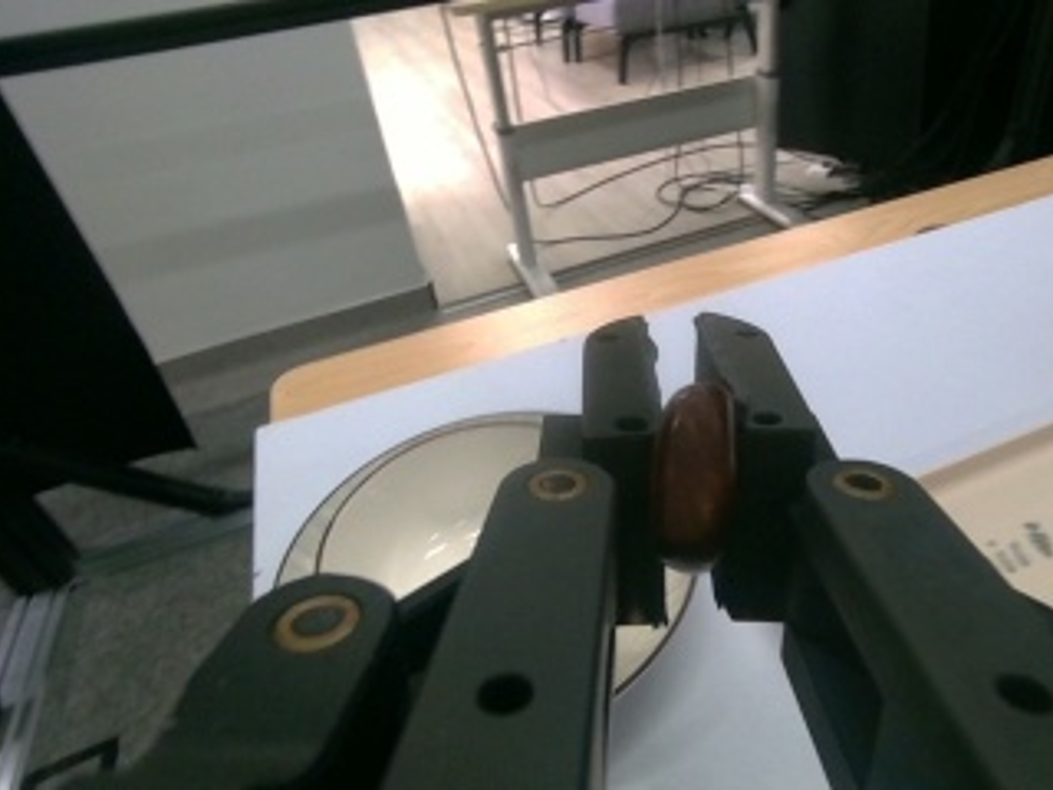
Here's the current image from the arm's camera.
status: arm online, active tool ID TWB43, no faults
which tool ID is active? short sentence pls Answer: The active tool ID is TWB43.
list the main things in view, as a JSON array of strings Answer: ["black gripper", "glossy brown oval object", "cream bowl with dark rim", "table with white covering", "beige flat item with printing", "metal-legged desk", "cables"]
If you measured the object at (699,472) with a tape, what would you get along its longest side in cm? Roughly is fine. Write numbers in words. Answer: two centimetres
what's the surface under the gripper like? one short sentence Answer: It's a wood-edged table with a white covering on top.
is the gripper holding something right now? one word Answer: Yes
